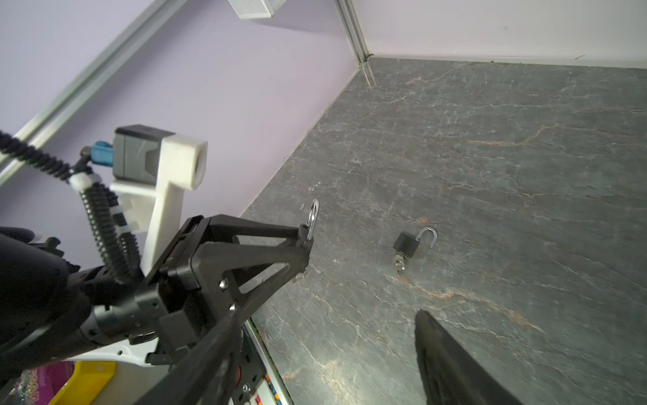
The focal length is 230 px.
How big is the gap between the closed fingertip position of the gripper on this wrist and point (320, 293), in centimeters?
34.6

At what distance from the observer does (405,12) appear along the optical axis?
0.567 meters

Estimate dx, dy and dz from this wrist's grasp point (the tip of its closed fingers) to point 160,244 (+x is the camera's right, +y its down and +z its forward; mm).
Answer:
(-115, -18, 64)

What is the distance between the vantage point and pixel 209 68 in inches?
20.42

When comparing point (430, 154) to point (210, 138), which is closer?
point (430, 154)

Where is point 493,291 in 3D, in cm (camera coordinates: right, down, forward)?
(22.2, 12.1, 30.2)

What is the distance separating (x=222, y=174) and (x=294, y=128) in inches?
9.66

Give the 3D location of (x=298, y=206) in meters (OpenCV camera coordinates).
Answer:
(-0.071, 0.027, 0.552)

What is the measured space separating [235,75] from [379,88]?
37.4 centimetres

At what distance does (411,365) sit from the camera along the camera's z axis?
1.003 feet

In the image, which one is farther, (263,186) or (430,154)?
(263,186)

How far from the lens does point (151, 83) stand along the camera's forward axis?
0.467m

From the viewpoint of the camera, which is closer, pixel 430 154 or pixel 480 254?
pixel 480 254

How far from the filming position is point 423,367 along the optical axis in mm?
83

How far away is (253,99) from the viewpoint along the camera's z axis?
1.981 ft

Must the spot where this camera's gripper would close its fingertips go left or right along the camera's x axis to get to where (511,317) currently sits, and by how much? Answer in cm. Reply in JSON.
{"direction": "right", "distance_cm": 23.0}

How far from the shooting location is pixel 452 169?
411 mm

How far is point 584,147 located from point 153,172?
1.715 ft

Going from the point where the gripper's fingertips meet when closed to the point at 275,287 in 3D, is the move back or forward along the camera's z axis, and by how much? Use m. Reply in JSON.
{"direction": "forward", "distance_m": 0.090}

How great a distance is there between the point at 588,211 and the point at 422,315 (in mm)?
368

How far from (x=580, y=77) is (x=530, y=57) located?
9.7cm

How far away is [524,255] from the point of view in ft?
0.999

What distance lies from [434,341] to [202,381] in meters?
0.076

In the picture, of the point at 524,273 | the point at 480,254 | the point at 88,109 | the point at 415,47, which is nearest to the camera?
the point at 524,273

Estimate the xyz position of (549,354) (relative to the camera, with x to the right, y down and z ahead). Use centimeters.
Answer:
(24.9, 16.7, 25.4)

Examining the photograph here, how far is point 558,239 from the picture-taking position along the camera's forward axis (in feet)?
0.972

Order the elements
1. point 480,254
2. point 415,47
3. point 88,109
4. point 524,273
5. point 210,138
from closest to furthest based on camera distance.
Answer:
point 524,273 < point 480,254 < point 88,109 < point 210,138 < point 415,47
